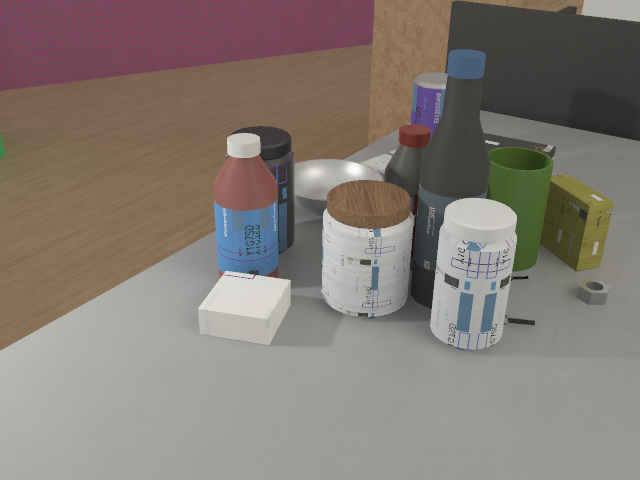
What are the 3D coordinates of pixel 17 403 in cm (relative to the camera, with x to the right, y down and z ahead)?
(-23.1, 12.5, 55.0)

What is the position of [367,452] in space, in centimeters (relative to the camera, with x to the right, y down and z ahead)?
(3.4, 15.0, 51.0)

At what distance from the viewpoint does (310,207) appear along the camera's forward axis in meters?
0.815

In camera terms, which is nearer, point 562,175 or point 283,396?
point 283,396

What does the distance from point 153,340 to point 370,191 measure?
23.1cm

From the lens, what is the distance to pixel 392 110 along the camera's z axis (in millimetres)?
2771

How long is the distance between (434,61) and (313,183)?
1834mm

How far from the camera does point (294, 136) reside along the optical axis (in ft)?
10.839

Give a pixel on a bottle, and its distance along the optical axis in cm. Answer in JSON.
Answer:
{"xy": [246, 211], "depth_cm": 65.7}

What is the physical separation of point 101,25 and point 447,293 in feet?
12.662

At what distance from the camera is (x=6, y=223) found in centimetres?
248.8

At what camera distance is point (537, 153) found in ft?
2.402

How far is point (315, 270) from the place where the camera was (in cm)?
73.4

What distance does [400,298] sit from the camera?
0.658 m

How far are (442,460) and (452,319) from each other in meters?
0.134

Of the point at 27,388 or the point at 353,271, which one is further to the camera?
the point at 353,271

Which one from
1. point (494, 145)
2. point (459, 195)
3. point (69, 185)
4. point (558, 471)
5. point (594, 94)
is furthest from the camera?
point (69, 185)

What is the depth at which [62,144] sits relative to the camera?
3174mm

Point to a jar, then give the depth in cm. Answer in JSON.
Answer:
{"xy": [366, 248], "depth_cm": 61.8}
